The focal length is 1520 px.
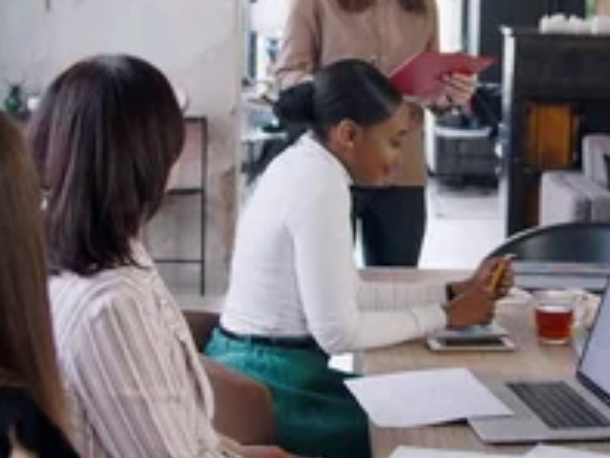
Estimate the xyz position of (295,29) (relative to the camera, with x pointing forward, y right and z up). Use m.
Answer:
(4.64, -0.03, 0.61)

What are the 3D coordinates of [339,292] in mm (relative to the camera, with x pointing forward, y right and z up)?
(2883, 66, -120)

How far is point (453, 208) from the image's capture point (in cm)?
1075

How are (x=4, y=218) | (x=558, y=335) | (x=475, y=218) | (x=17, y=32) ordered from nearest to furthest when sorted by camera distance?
(x=4, y=218)
(x=558, y=335)
(x=17, y=32)
(x=475, y=218)

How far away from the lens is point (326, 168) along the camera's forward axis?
294 centimetres

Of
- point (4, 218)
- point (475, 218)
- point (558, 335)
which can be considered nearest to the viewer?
point (4, 218)

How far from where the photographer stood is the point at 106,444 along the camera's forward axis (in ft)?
6.98

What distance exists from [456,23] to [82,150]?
35.3 ft

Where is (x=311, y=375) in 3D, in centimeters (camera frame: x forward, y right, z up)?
(297, 1, -29)

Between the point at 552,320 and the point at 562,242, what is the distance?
1044 millimetres

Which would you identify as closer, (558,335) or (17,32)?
(558,335)

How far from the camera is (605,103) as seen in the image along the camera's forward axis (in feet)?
24.7

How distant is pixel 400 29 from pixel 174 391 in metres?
2.70

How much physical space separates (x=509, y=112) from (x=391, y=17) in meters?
2.96

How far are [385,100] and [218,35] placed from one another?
3443 millimetres

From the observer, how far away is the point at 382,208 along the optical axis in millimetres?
4399

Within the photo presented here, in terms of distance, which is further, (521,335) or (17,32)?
(17,32)

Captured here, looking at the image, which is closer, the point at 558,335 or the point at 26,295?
the point at 26,295

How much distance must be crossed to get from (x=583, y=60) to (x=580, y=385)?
196 inches

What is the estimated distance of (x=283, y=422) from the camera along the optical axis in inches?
116

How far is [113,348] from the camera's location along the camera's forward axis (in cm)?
209

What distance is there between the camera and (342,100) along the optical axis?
119 inches

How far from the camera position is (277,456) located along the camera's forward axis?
261cm
